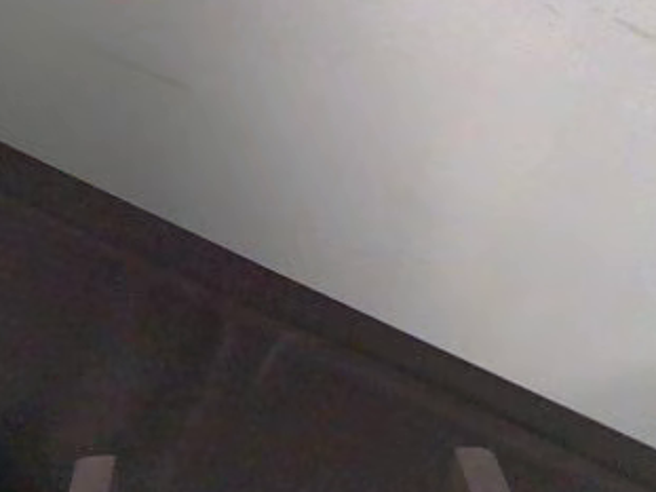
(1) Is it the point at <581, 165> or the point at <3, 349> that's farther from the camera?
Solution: The point at <581, 165>.
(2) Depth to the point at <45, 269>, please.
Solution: Roughly 36.0 centimeters.
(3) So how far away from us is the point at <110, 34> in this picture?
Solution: Roughly 70.5 centimeters.
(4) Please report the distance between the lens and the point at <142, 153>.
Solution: Roughly 75.0 centimeters.
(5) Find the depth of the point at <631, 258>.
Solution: Roughly 70.0 centimeters.
